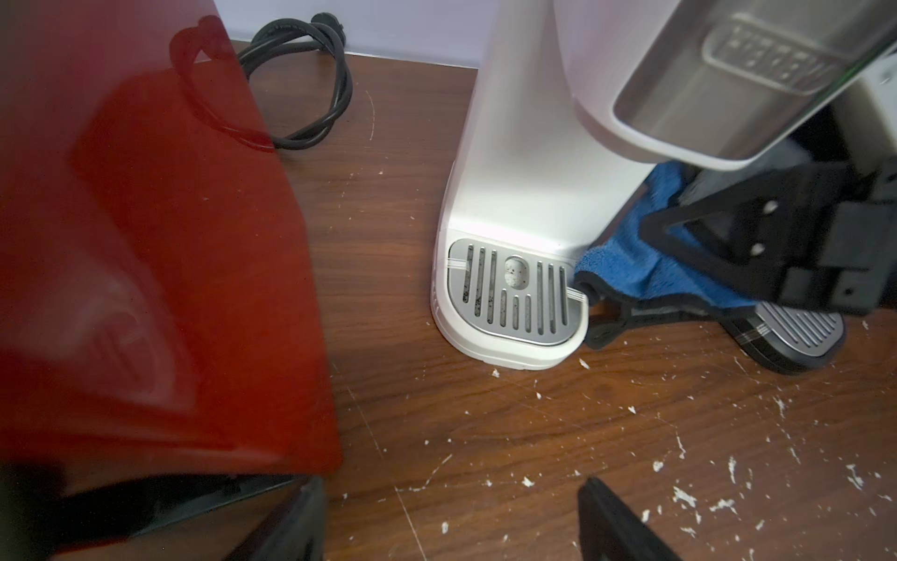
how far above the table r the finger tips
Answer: 10.1 centimetres
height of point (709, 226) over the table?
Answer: 9.3 centimetres
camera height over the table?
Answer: 20.6 centimetres
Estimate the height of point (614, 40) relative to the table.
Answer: 17.2 centimetres
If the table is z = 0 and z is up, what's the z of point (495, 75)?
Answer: 12.3 centimetres
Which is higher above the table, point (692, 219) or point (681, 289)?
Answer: point (692, 219)
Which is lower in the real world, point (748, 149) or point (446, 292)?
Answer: point (446, 292)
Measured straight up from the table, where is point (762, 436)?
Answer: 0.0 centimetres
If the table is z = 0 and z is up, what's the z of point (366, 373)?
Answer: 0.0 centimetres
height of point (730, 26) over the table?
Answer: 18.5 centimetres
